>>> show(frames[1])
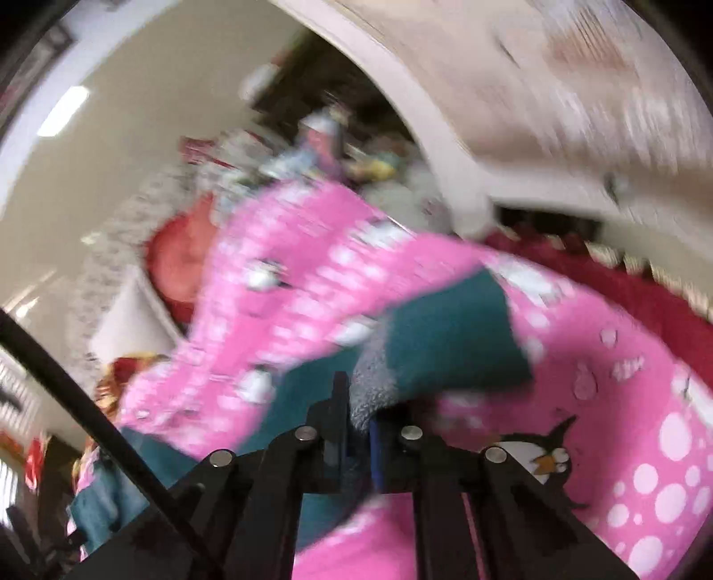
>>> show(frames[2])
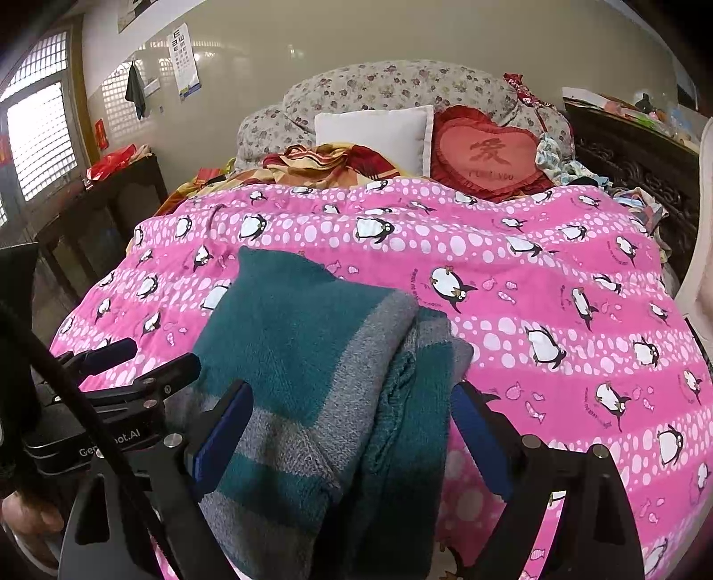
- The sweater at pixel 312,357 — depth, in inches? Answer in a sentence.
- From the lens, the sweater at pixel 312,357 is about 6.4 inches away.
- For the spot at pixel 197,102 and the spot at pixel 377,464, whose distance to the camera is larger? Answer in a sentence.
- Of the spot at pixel 197,102 and the spot at pixel 377,464, the one sitting further away is the spot at pixel 197,102.
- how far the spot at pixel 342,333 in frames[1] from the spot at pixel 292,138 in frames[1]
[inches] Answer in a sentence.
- Taking depth into account, the spot at pixel 342,333 in frames[1] and the spot at pixel 292,138 in frames[1] are 36.0 inches apart.
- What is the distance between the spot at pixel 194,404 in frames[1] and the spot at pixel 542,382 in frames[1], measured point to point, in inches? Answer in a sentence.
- The distance separating the spot at pixel 194,404 in frames[1] and the spot at pixel 542,382 in frames[1] is roughly 13.6 inches.
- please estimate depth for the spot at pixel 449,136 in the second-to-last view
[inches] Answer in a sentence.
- The spot at pixel 449,136 in the second-to-last view appears at a camera distance of 8.1 inches.
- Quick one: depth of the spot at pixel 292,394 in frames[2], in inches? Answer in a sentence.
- The spot at pixel 292,394 in frames[2] appears at a camera distance of 5.8 inches.
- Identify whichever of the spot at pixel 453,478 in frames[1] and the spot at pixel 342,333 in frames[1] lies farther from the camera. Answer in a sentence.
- Between the spot at pixel 453,478 in frames[1] and the spot at pixel 342,333 in frames[1], the one lying at greater depth is the spot at pixel 342,333 in frames[1].
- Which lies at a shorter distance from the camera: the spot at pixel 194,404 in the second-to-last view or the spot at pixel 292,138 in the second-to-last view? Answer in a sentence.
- Of the spot at pixel 194,404 in the second-to-last view and the spot at pixel 292,138 in the second-to-last view, the shallower in depth is the spot at pixel 194,404 in the second-to-last view.
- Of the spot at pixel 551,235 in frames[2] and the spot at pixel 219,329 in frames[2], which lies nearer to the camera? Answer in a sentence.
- Between the spot at pixel 219,329 in frames[2] and the spot at pixel 551,235 in frames[2], the nearer to the camera turns out to be the spot at pixel 219,329 in frames[2].
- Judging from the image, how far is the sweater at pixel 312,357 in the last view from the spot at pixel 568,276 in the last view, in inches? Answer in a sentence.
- A straight line from the sweater at pixel 312,357 in the last view to the spot at pixel 568,276 in the last view would be 12.6 inches long.
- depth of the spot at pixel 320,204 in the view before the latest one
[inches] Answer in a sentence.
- The image puts the spot at pixel 320,204 in the view before the latest one at a depth of 11.0 inches.
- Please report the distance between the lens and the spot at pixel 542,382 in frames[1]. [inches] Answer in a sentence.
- The distance between the lens and the spot at pixel 542,382 in frames[1] is 4.1 inches.
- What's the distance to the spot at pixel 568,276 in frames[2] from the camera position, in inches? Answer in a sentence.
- The distance between the lens and the spot at pixel 568,276 in frames[2] is 10.3 inches.
